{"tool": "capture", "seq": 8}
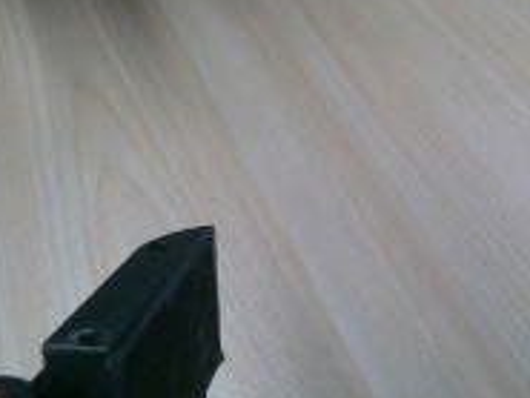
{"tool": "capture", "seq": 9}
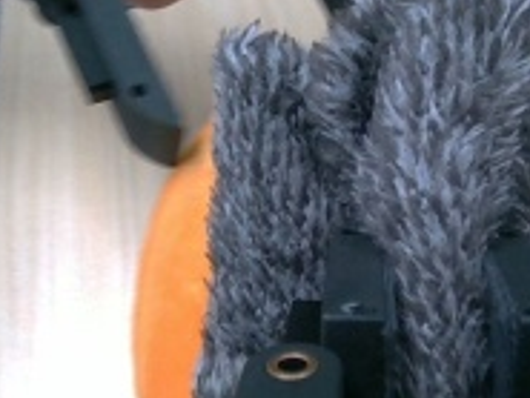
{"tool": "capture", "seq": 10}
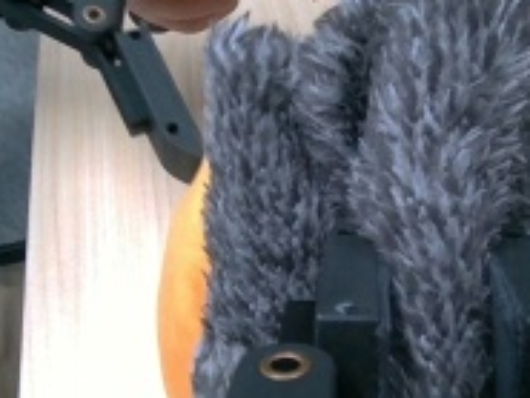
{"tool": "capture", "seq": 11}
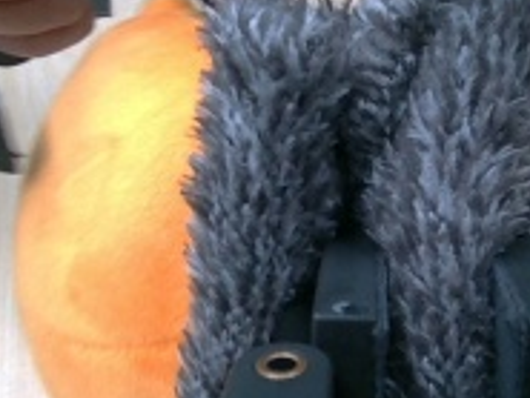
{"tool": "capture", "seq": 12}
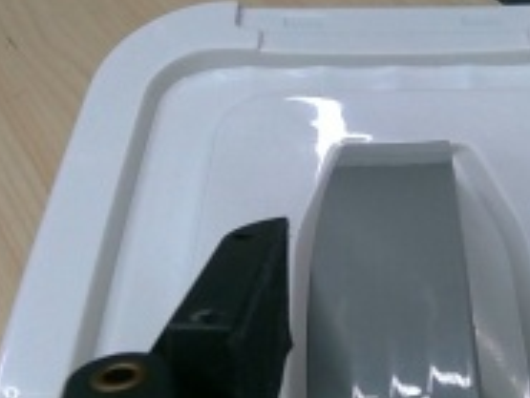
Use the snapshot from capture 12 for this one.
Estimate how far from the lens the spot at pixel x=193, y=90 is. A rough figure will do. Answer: About 0.18m.
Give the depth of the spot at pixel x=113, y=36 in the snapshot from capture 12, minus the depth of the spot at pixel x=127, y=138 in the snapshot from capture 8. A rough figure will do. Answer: 0.20m.
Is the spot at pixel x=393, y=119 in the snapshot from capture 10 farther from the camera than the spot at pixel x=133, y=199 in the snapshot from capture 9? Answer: No.
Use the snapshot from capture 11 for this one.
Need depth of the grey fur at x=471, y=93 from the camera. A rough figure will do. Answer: About 0.07m.
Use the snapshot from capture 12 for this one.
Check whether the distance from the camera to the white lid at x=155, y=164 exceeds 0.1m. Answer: Yes.
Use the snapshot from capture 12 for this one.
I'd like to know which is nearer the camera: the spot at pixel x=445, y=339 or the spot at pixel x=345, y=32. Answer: The spot at pixel x=445, y=339.
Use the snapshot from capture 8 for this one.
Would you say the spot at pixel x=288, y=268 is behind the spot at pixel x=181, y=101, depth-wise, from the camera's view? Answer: No.
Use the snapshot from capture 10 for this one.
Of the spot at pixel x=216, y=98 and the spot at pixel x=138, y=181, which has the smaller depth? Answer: The spot at pixel x=216, y=98.
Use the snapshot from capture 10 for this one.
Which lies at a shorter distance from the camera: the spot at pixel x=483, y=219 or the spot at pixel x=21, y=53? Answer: The spot at pixel x=483, y=219.
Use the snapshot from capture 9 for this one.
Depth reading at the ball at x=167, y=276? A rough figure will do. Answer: About 0.15m.
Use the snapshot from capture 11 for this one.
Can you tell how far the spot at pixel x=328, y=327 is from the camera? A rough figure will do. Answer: About 0.07m.
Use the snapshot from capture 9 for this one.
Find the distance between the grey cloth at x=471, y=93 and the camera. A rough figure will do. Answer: About 0.09m.
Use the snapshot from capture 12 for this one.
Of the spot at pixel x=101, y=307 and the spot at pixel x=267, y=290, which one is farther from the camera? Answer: The spot at pixel x=101, y=307.
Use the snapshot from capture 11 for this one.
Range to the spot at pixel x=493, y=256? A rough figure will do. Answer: About 0.08m.
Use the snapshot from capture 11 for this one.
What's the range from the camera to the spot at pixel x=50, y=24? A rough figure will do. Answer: About 0.21m.
